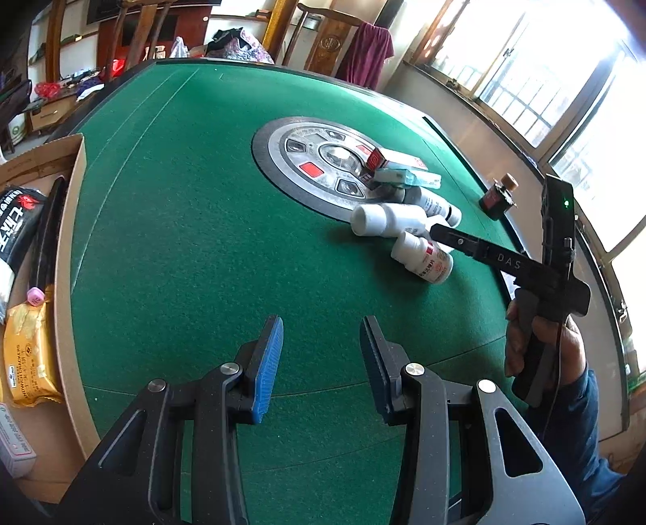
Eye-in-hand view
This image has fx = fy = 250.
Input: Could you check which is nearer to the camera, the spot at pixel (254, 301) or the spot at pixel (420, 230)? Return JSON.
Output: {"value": "spot at pixel (254, 301)"}
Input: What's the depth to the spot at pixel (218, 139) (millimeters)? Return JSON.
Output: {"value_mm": 253}
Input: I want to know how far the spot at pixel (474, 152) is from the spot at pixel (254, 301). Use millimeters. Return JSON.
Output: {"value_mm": 1537}
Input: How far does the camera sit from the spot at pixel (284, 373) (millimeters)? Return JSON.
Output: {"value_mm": 149}
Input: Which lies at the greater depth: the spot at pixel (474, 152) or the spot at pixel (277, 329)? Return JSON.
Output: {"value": "spot at pixel (474, 152)"}
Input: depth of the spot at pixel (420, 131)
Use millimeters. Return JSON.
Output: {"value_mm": 538}
